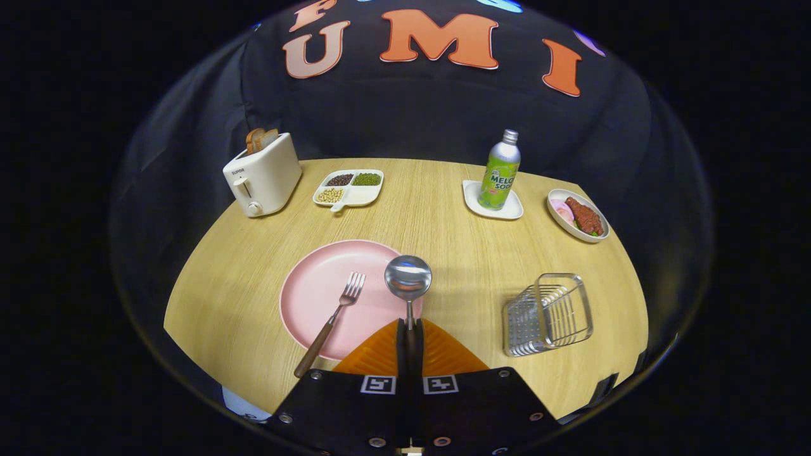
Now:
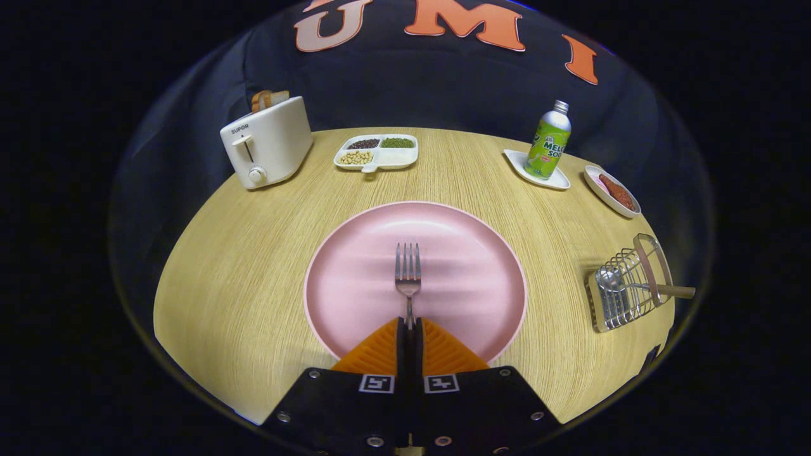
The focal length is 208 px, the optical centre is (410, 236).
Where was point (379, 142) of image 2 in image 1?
[352, 177]
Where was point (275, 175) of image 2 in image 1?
[269, 208]
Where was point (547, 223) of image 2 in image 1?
[479, 255]
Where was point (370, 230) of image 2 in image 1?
[329, 260]
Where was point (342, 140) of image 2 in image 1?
[324, 174]
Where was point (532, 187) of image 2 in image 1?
[478, 219]
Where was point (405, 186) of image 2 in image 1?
[363, 222]
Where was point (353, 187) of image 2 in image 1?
[324, 222]
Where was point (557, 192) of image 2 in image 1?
[505, 222]
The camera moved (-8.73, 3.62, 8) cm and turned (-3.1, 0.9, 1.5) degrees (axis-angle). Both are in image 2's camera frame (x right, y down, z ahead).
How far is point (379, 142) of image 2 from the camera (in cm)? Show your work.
Match in image 1: (352, 177)
Lens distortion: too large to triangulate
Estimated depth ~ 36.6 cm
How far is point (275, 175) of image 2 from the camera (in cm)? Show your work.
Match in image 1: (269, 208)
Lens distortion: too large to triangulate
Estimated depth ~ 28.0 cm
